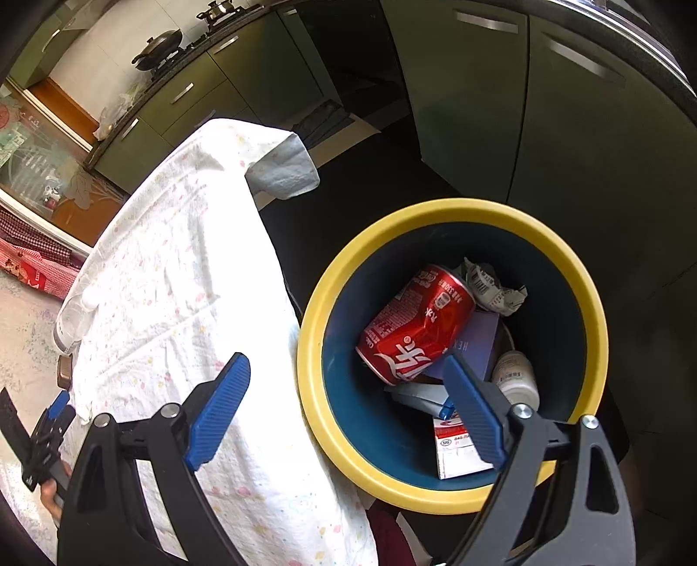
Check if the yellow-rimmed blue bin located at (453, 209) is closer to camera than pixel (474, 326). Reply YES or NO.
YES
Say the depth of pixel (317, 191). Roughly is fine. Reply in plain English.
The estimated depth of pixel (317, 191) from the camera is 1123 millimetres.
How much distance separates the camera from the red can located at (414, 326)? Roughly is fine. Reply in plain English.
From where the picture was taken, the red can located at (414, 326) is about 217 millimetres away.
Guess how far the white pill bottle located at (516, 379) is from the lens. Roughly is fine. Reply in plain English.
The estimated depth of the white pill bottle located at (516, 379) from the camera is 184 millimetres.
Range to pixel (262, 160)? Roughly is fine. Reply in plain English.
Pixel (262, 160) lies at roughly 365 millimetres from the camera.
Distance of pixel (158, 290) from camera < 100 millimetres? Reply YES or NO.
NO
